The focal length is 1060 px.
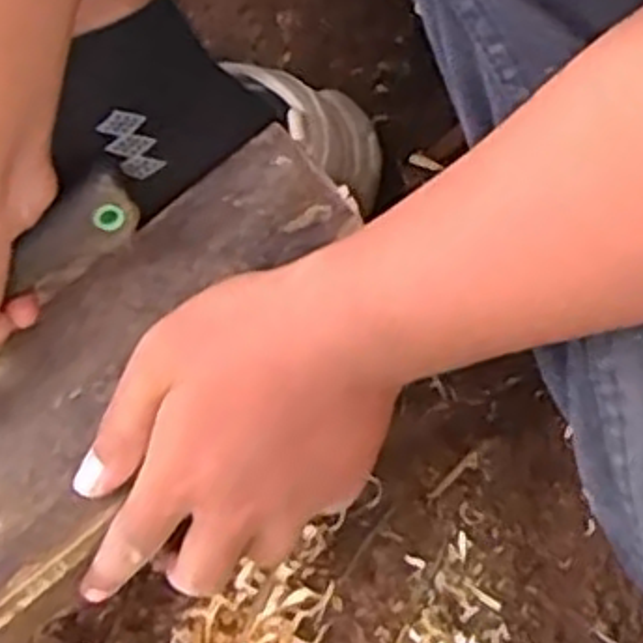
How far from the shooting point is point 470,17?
351 mm

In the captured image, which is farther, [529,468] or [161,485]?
[529,468]

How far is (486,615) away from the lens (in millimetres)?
507

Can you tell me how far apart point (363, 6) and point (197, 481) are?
29.1 cm

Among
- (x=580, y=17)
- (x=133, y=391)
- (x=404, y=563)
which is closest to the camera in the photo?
(x=580, y=17)

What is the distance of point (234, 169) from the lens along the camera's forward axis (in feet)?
1.473

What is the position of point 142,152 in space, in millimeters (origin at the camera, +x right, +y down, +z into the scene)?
(-76, -72, 446)

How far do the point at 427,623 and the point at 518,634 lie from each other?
0.140ft

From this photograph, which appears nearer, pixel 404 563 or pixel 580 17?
pixel 580 17

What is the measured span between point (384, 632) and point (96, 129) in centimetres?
26.6

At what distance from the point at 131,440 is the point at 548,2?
0.728 feet

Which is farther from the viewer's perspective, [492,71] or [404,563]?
[404,563]

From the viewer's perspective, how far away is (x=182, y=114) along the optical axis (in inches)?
17.60

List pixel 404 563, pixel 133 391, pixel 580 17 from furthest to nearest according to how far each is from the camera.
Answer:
pixel 404 563 → pixel 133 391 → pixel 580 17

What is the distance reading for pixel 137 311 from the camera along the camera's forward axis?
17.35 inches

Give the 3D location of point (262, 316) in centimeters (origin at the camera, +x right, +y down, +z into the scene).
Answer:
(-2.1, -0.2, 38.5)

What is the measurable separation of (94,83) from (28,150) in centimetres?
5.5

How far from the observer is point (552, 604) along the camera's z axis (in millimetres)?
505

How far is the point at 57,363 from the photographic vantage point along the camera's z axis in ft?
1.457

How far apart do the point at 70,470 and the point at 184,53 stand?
179 mm

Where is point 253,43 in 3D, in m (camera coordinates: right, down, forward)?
(-0.038, -0.154, 0.577)

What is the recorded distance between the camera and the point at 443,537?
0.514 metres

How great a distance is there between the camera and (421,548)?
0.514m
